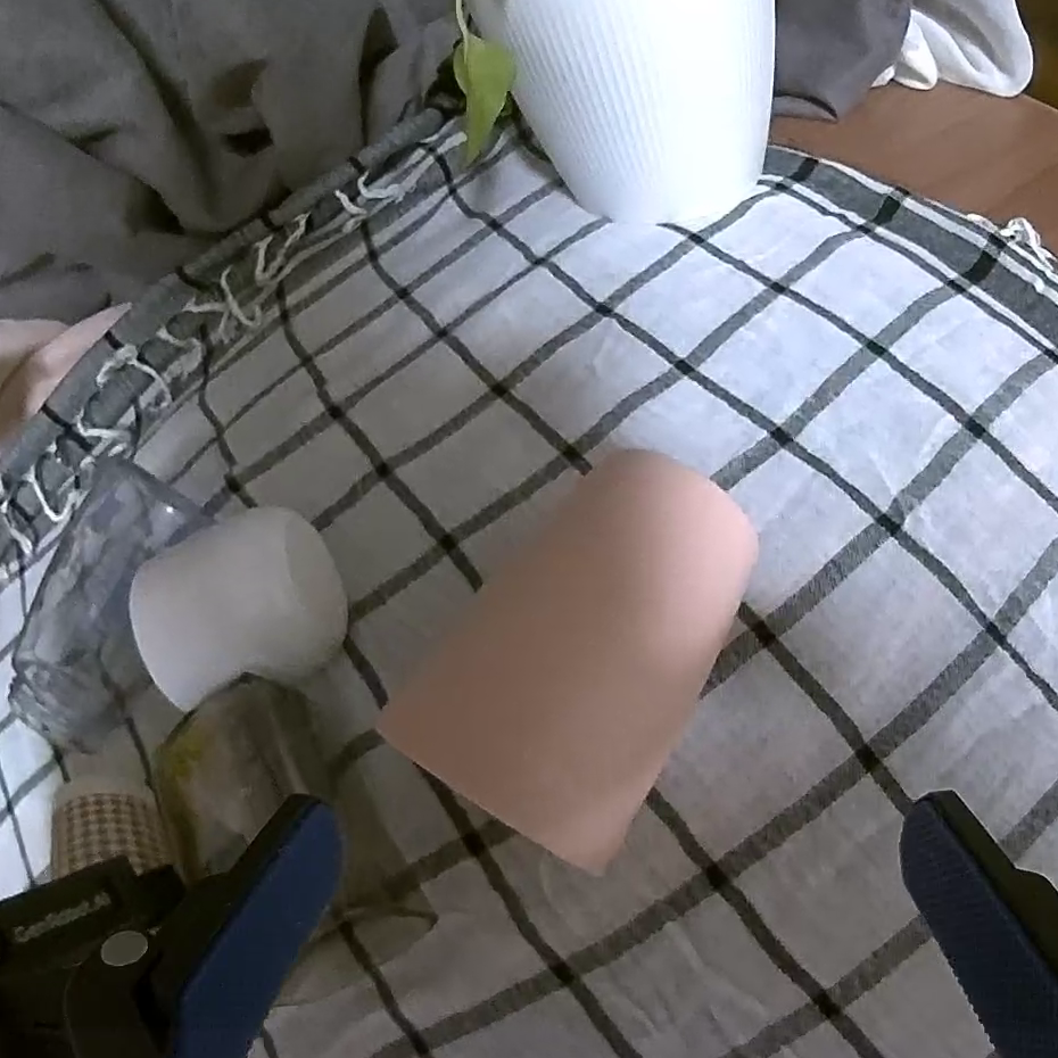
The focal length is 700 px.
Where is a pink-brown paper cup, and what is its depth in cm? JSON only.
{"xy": [575, 649], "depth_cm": 16.7}
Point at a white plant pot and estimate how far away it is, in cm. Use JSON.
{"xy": [658, 56], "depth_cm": 21.8}
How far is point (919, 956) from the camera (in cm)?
17.4
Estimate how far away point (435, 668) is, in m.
0.170
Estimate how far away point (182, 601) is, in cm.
20.4
